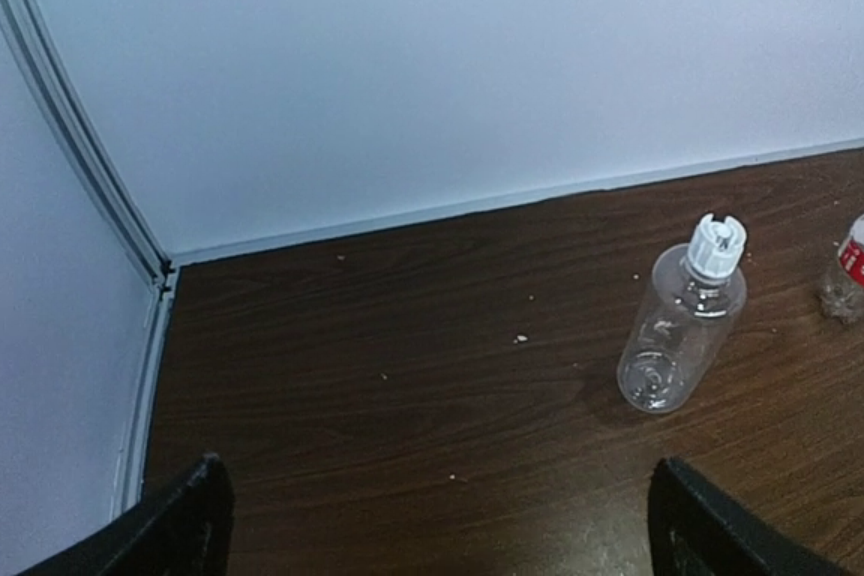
If a tool sits on the left side of the bottle at pixel (x=696, y=294) in the camera's view and pushes it sideways, will the bottle at pixel (x=696, y=294) move away from the gripper?
yes
Splitting the image down the middle, would the right piece hold more or less of the white cap at pixel (x=716, y=246) than the left piece?
more
